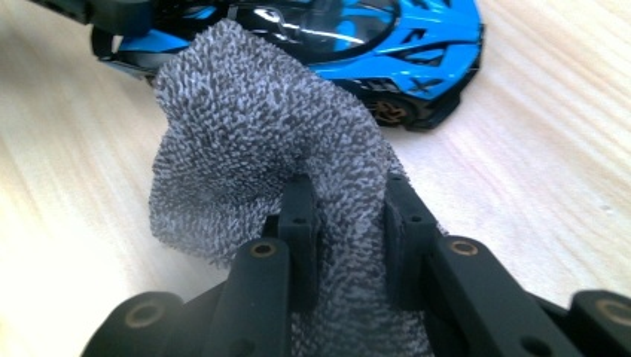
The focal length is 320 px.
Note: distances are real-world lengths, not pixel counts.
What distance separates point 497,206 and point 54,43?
0.762ft

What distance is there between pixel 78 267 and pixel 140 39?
0.331 feet

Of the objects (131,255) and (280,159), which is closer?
(280,159)

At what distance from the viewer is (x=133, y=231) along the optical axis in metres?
0.139

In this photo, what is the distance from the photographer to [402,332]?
0.068m

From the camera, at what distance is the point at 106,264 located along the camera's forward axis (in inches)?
5.44

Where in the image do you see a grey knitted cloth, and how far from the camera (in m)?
(253,140), 0.077 m

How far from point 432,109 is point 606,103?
64 mm

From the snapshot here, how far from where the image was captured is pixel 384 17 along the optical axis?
0.373ft

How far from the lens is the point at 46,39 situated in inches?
6.99

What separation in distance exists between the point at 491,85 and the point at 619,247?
6.9cm

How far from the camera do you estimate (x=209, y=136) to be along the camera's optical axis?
7.7 cm

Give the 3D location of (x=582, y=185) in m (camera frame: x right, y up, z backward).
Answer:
(0.093, -0.002, -0.111)

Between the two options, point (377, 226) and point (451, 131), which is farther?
point (451, 131)

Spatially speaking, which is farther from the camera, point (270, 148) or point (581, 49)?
point (581, 49)

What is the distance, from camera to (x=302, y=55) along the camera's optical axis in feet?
0.375

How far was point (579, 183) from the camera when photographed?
0.112m

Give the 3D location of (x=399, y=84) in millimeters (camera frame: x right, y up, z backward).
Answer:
(29, 32, -108)
